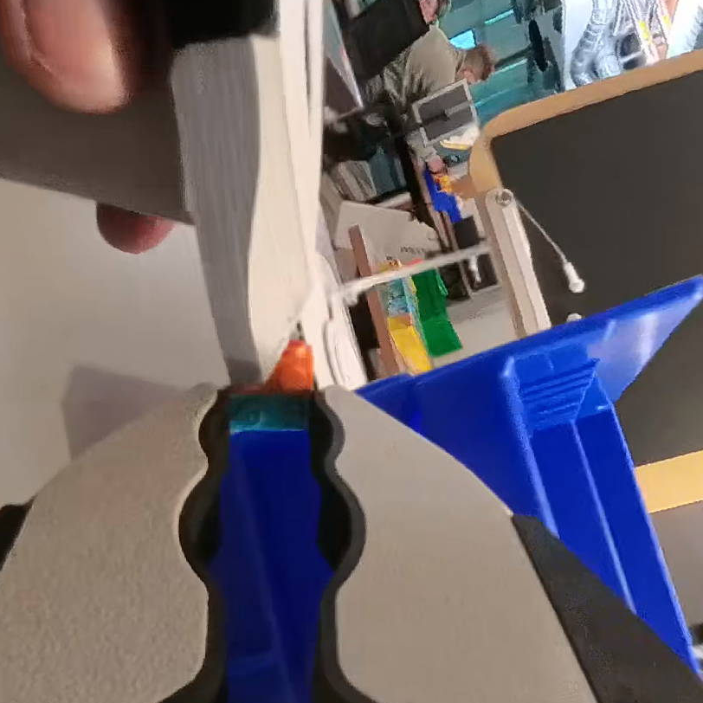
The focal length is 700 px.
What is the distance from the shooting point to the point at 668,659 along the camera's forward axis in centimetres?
7.6

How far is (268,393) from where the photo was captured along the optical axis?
13.2cm

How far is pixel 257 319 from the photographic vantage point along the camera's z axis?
0.118m

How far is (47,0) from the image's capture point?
0.096 m

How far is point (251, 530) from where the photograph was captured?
0.633 ft

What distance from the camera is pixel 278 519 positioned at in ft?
0.651
